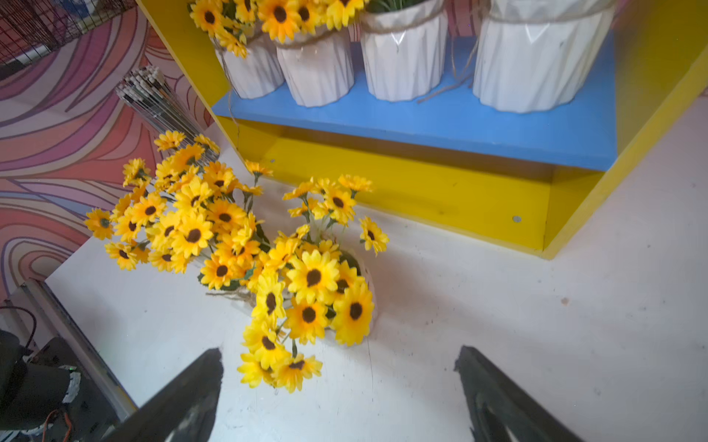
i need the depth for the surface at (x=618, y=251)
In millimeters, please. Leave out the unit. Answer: 289
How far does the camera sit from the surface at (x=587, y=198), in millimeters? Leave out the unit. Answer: 219
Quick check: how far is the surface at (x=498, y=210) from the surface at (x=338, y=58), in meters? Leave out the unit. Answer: 0.279
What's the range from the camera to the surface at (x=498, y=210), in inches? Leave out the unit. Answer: 13.3
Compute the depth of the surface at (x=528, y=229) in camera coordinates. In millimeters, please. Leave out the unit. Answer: 315
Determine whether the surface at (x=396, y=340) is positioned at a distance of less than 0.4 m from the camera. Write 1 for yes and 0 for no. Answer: 1
